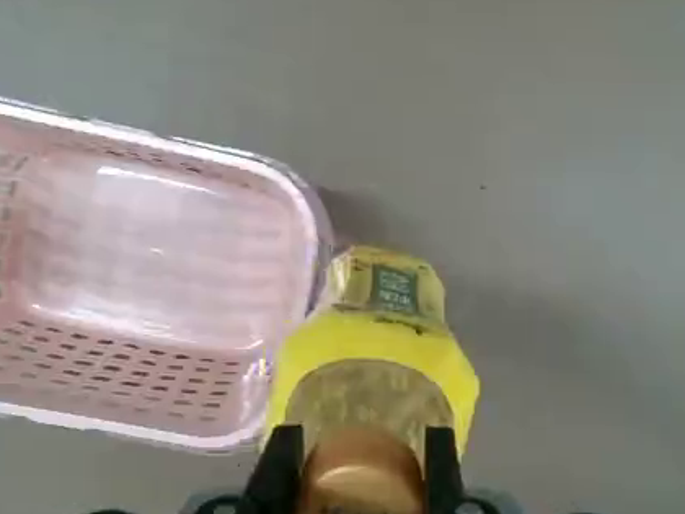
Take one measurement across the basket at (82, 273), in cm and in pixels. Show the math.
Real span ≈ 19.6 cm
Opposite edges: (61, 424), (112, 125)
Span in pixels = √((112 - 61)² + (424 - 125)²) = 303 px
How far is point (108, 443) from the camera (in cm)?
57.9
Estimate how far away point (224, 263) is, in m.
0.570
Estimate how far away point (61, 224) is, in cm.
55.3
